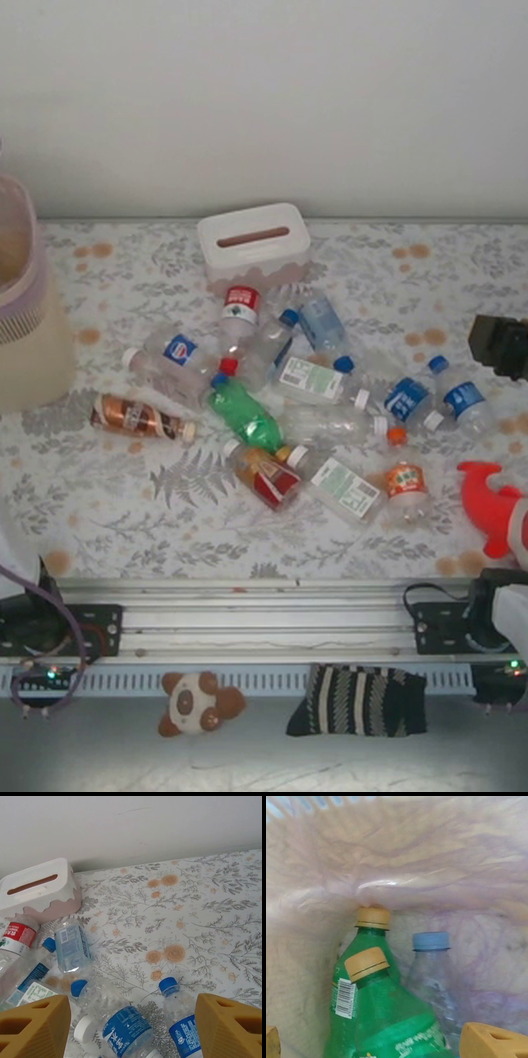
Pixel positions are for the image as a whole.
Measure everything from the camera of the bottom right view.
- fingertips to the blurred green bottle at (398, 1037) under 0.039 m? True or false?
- false
